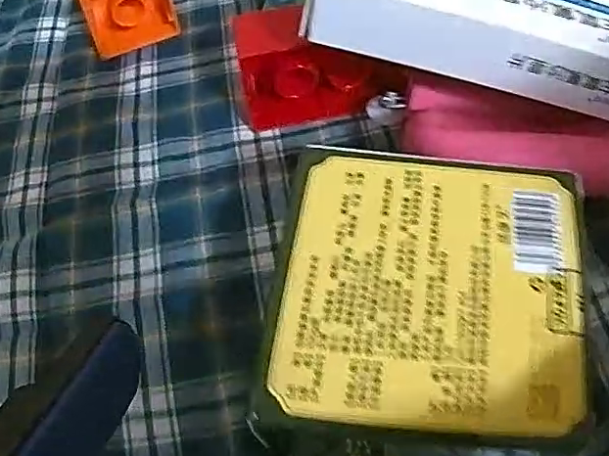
[request] The yellow label — how wide is it in reality?
(A) 0.12 m
(B) 0.06 m
[reply] B
[request] distance camera the yellow label
(A) 0.25 m
(B) 0.12 m
[reply] B
